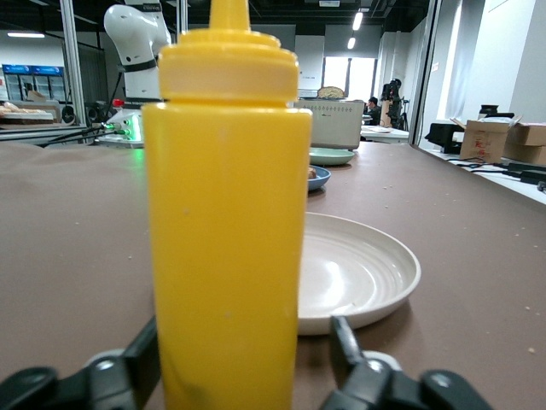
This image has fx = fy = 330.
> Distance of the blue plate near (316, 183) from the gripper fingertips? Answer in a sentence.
Right now, the blue plate near (316, 183) is 41.2cm from the gripper tips.
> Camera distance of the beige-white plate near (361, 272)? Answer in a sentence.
Looking through the camera, the beige-white plate near (361, 272) is about 27.5cm away.
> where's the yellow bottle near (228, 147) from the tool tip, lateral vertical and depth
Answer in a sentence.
The fingertips will meet the yellow bottle after a gripper-frame move of 0.0cm to the left, 8.3cm up and 8.1cm back.
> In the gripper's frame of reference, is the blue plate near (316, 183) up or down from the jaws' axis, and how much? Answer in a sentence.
In the gripper's own frame, the vertical correction needed to align with the blue plate near (316, 183) is 5.3cm up.
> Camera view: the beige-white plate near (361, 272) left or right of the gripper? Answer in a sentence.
Measured against the claw, the beige-white plate near (361, 272) lies right.
